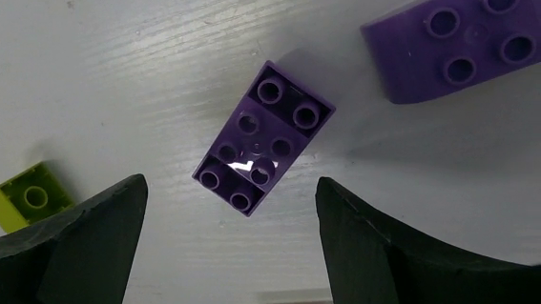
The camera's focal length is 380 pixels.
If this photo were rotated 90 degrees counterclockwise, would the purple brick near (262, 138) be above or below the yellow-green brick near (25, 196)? above
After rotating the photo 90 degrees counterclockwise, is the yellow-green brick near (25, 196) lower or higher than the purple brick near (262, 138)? lower
